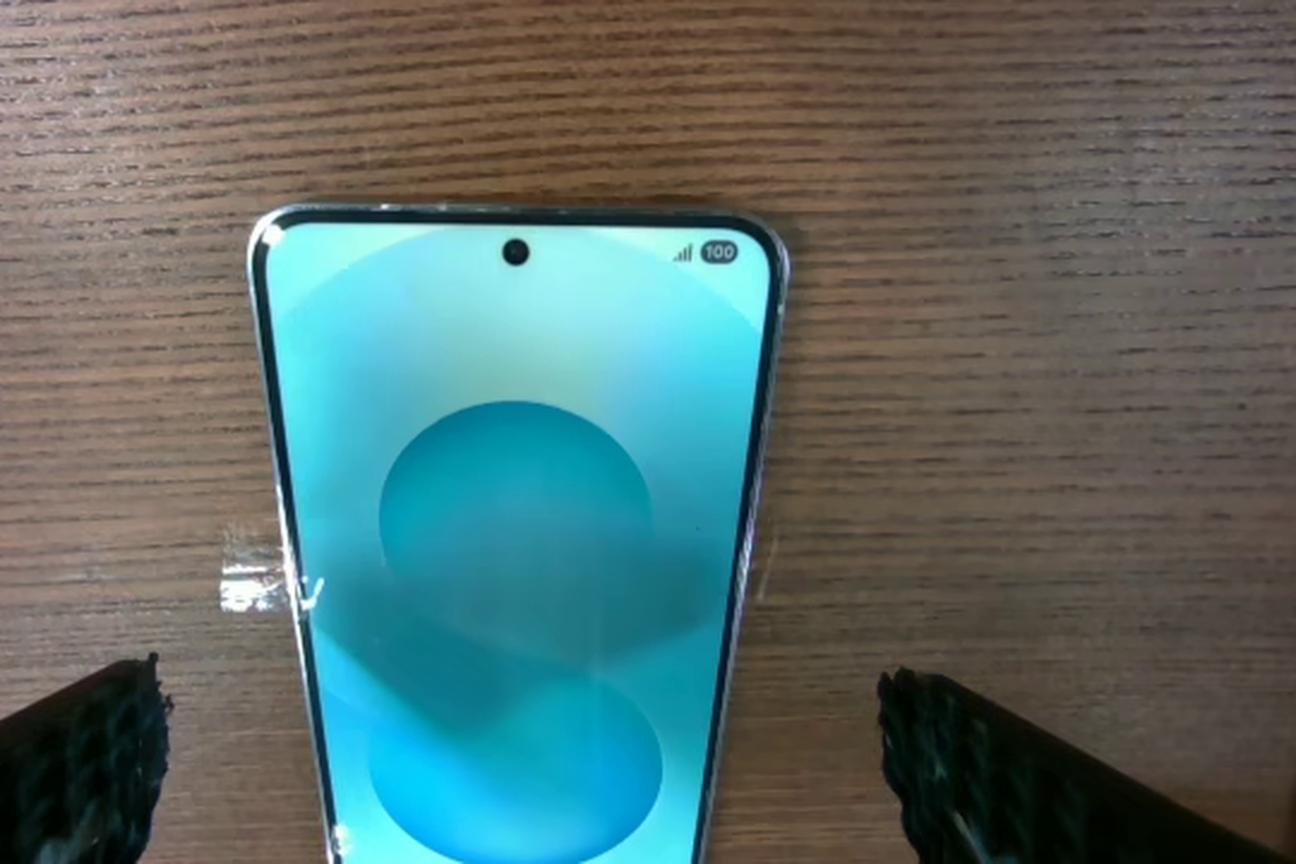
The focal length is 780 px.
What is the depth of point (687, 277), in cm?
10.3
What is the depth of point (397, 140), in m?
0.105
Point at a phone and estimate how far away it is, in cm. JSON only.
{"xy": [522, 351], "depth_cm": 10.8}
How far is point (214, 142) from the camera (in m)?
0.105
